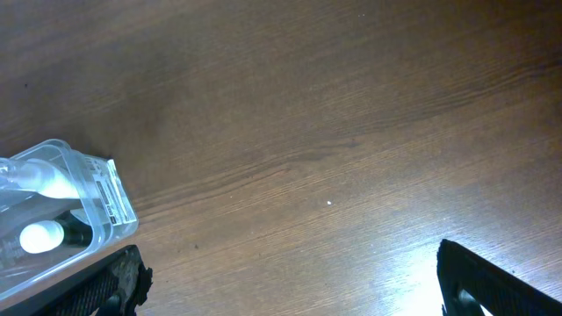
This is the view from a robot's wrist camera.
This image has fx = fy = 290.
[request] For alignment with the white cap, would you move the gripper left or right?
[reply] Easy: left.
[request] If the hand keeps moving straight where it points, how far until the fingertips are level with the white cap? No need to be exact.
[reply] 15 cm.
